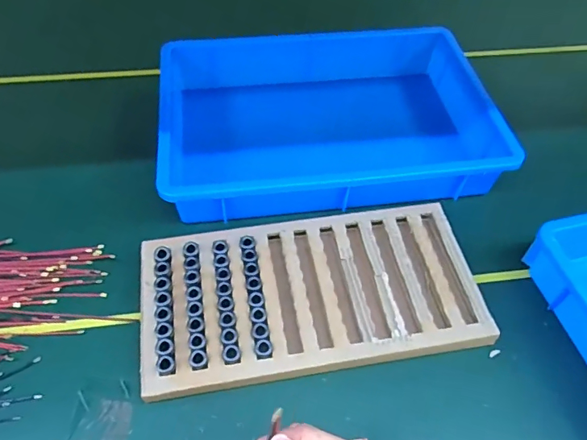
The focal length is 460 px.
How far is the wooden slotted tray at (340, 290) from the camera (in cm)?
50.2
